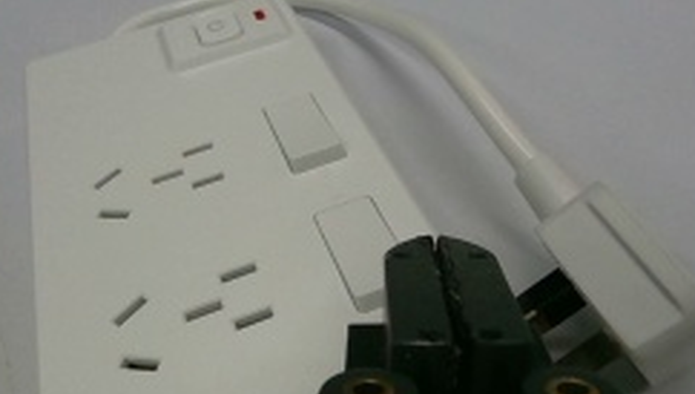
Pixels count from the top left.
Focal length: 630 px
Need depth of the spot at [87, 145] from the camera. [centimeters]
Answer:
about 16.9 centimetres
Say which is more distant from the camera: the spot at [607, 220] or the spot at [70, 168].
Answer:
the spot at [70, 168]
Which one is deeper in the image, the spot at [392, 314] or the plug near [618, 291]?
Answer:
the plug near [618, 291]
